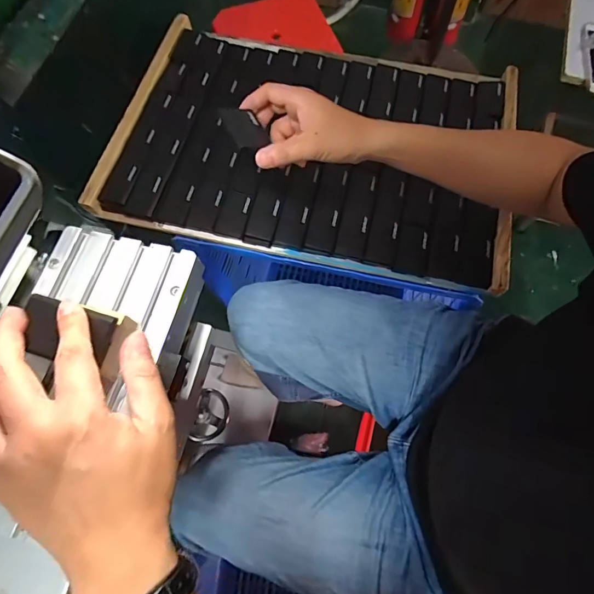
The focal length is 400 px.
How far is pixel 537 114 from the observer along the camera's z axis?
1.237 metres

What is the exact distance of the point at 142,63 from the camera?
1062mm

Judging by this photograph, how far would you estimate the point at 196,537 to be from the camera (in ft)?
1.761

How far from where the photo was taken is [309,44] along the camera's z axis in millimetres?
974

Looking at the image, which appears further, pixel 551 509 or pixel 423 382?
pixel 423 382

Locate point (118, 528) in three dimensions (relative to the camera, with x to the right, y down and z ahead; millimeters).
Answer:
(-106, 136, 260)

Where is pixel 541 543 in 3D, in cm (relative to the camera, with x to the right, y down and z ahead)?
(25.0, 24.9, 42.0)

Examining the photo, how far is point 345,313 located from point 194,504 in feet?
0.975

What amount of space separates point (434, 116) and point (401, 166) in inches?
9.27

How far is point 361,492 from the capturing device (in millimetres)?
538

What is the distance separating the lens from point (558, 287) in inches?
48.04

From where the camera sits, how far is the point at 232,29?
0.969m

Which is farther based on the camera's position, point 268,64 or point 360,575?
point 268,64

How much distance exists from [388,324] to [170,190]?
36.4 cm

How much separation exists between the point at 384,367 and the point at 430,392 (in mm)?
69

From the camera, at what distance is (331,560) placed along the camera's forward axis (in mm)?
489

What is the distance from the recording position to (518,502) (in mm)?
440

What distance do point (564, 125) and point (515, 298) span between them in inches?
24.10

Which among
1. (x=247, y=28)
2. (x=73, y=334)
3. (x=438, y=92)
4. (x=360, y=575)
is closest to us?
(x=73, y=334)

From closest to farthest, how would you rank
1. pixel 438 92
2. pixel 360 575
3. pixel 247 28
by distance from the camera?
pixel 360 575 < pixel 438 92 < pixel 247 28

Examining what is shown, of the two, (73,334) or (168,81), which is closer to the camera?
(73,334)

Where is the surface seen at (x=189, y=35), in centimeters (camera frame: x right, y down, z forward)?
(-18.5, -45.2, 65.9)

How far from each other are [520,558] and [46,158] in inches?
39.28
